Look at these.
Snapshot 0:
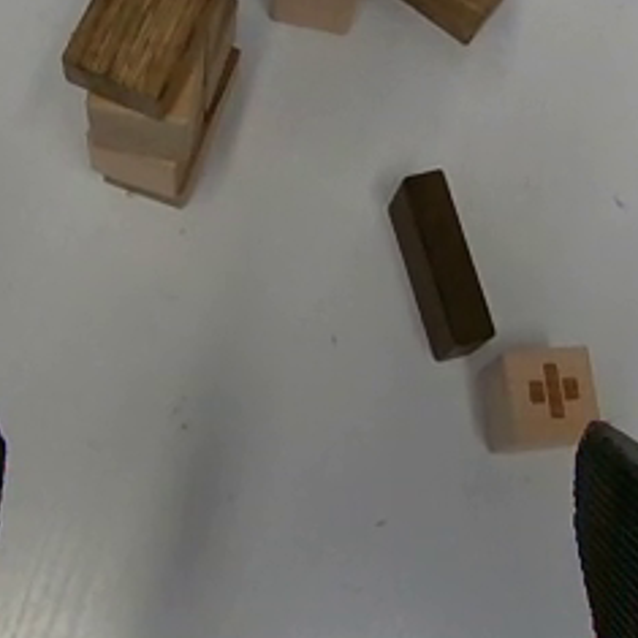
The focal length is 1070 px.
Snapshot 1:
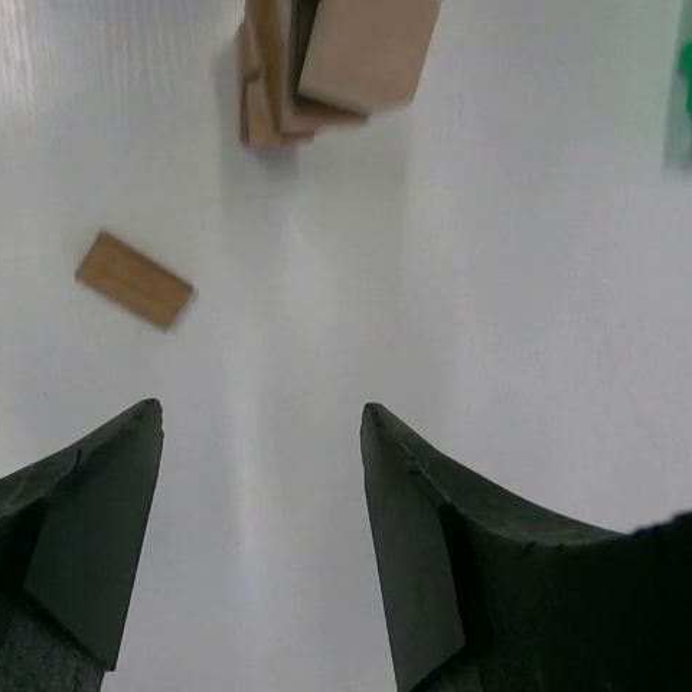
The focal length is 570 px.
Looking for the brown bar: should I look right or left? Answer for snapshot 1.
Left

